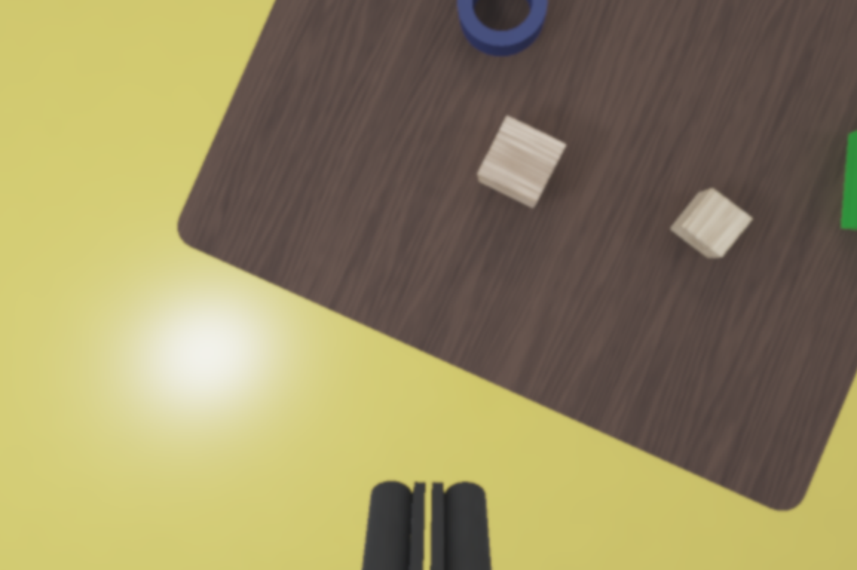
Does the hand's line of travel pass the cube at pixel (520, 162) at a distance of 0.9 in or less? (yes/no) no
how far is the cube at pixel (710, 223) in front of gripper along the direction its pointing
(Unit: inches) 8.5 in along the approach axis.
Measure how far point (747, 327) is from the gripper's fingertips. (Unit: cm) Point (747, 327) is 28.7 cm away.
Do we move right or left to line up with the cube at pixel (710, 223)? That's right.
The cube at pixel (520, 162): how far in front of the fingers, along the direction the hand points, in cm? The cube at pixel (520, 162) is 23.0 cm ahead.
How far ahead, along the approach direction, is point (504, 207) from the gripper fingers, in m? It's 0.250 m.
